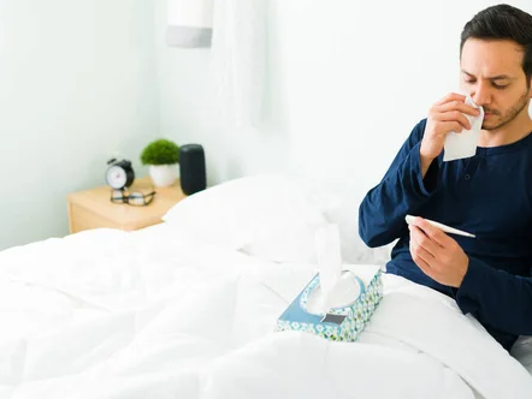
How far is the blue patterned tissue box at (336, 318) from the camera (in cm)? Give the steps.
Opposite edges: (288, 305), (378, 305)
Actual size ≈ 17.2 cm
Size in pixels = 378 − 288 = 90 px
Focal length ≈ 670 px
Distance = focal length × actual size / size in pixels = 670 × 17.2 / 90 = 128.0 cm
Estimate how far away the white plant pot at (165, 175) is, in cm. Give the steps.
Opposite edges: (149, 175), (179, 175)
Actual size ≈ 11.9 cm
Size in pixels = 179 − 149 = 30 px
Distance = focal length × actual size / size in pixels = 670 × 11.9 / 30 = 265.8 cm
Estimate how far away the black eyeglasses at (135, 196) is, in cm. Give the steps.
Opposite edges: (110, 197), (154, 198)
Actual size ≈ 16.5 cm
Size in pixels = √((154 − 110)² + (198 − 197)²) = 44 px
Distance = focal length × actual size / size in pixels = 670 × 16.5 / 44 = 251.2 cm
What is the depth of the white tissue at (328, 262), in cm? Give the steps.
Opposite edges: (326, 224), (332, 306)
Actual size ≈ 16.2 cm
Size in pixels = √((332 − 326)² + (306 − 224)²) = 82 px
Distance = focal length × actual size / size in pixels = 670 × 16.2 / 82 = 132.4 cm
